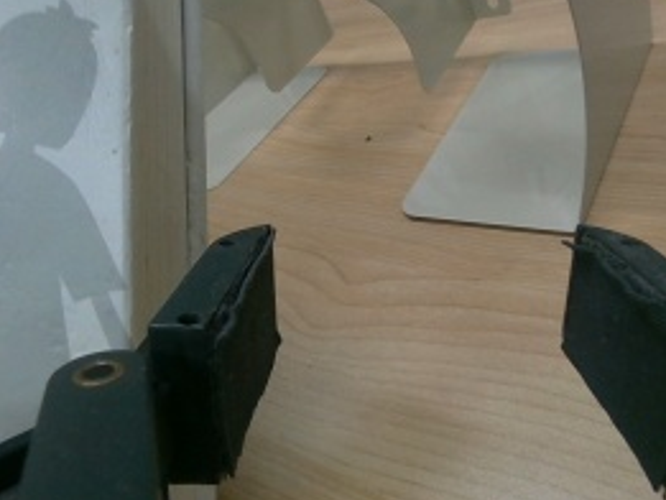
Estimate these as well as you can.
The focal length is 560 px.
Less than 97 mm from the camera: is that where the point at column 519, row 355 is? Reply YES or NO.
NO
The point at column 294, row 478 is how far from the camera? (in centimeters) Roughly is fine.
19 cm
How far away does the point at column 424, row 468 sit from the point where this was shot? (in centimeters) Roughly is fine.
17 cm
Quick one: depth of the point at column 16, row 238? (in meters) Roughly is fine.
0.13 m
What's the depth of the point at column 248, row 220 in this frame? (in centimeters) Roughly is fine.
31 cm
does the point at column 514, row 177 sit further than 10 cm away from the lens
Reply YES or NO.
YES
